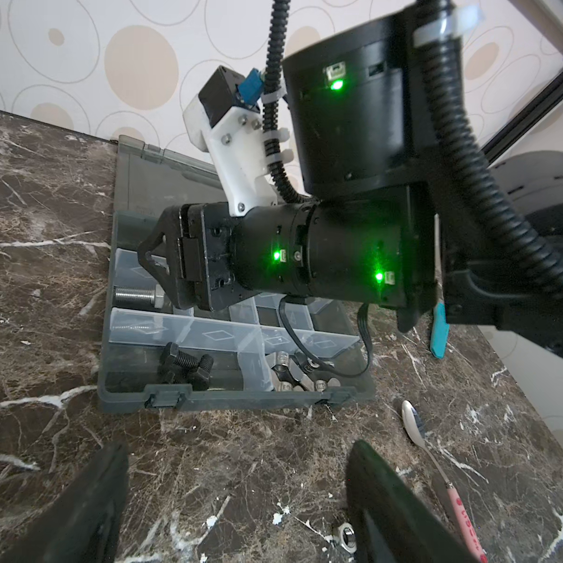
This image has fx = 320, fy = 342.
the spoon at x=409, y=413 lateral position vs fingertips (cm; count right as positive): 23.2
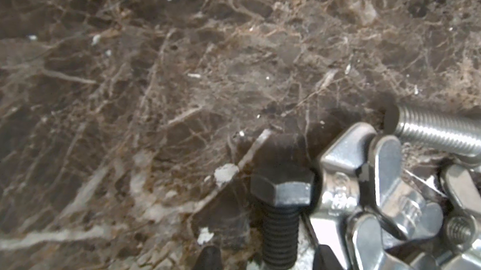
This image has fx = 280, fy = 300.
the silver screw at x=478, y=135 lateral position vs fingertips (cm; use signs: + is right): 9.1
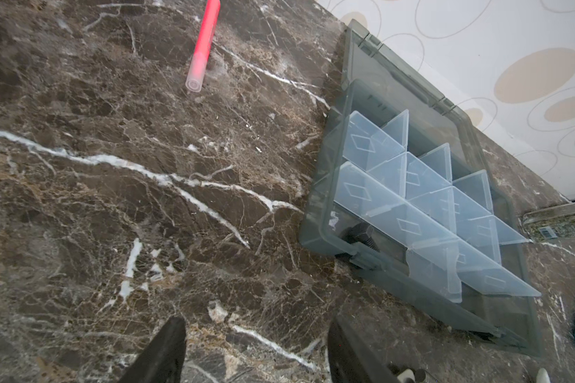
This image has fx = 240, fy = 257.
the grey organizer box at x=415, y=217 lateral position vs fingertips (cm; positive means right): 16.6
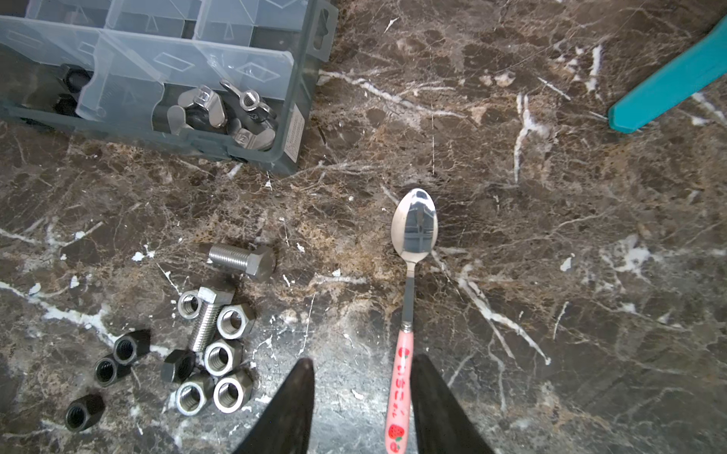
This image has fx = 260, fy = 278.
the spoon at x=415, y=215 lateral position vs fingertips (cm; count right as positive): 3.9
